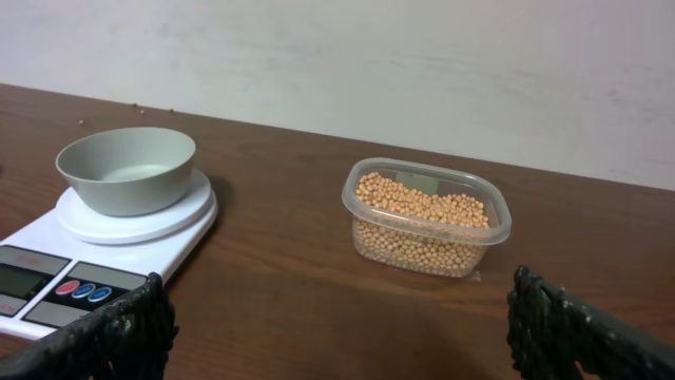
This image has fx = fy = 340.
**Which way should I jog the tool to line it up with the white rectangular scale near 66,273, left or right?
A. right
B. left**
B

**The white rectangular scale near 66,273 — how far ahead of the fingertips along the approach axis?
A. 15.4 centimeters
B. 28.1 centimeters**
A

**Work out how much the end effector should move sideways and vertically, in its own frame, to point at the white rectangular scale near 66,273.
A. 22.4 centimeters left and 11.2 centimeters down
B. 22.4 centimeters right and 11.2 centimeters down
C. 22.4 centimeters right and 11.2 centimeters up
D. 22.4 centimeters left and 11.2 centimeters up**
A

